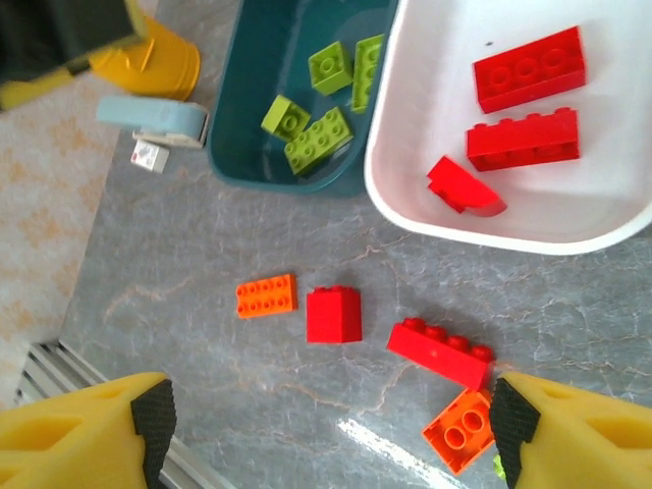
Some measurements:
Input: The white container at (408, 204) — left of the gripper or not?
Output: no
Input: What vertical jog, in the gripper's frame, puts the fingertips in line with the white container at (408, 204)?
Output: 2.6 cm down
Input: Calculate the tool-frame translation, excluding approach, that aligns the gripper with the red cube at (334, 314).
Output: 0.3 cm right, 10.6 cm down
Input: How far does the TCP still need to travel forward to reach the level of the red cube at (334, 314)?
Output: 17.4 cm
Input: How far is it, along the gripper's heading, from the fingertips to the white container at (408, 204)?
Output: 19.4 cm
